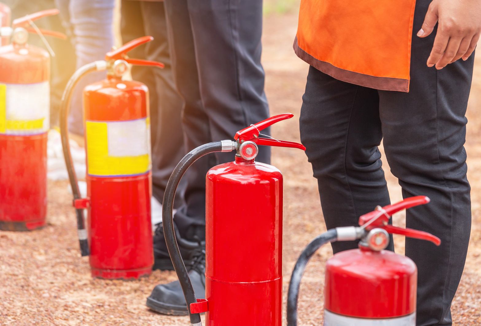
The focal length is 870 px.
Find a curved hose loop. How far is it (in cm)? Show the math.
Pixel: (67, 145)
Opposite edges: (75, 71), (81, 253)
Apparent span = sqrt((81 - 75)^2 + (253 - 71)^2) = 182 px
Actual span: about 42.9 cm
Distance = focal length * actual span / apparent span = 870 * 42.9 / 182 = 205.1 cm
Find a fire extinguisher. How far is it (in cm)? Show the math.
Pixel: (114, 167)
Opposite edges: (110, 51), (118, 276)
Apparent span = sqrt((118 - 110)^2 + (276 - 51)^2) = 225 px
Actual span: about 51.9 cm
Distance = focal length * actual span / apparent span = 870 * 51.9 / 225 = 200.7 cm
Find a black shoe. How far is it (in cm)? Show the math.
Pixel: (173, 289)
Opposite edges: (158, 312), (205, 249)
Apparent span = sqrt((205 - 158)^2 + (312 - 249)^2) = 79 px
Actual span: about 17.1 cm
Distance = focal length * actual span / apparent span = 870 * 17.1 / 79 = 188.3 cm
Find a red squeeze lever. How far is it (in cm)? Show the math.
Pixel: (388, 211)
Opposite edges: (362, 215), (440, 240)
Apparent span = sqrt((440 - 362)^2 + (240 - 215)^2) = 82 px
Actual span: about 12.9 cm
Distance = focal length * actual span / apparent span = 870 * 12.9 / 82 = 136.9 cm
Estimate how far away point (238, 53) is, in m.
1.90
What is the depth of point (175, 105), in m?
2.31
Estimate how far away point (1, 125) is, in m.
2.26
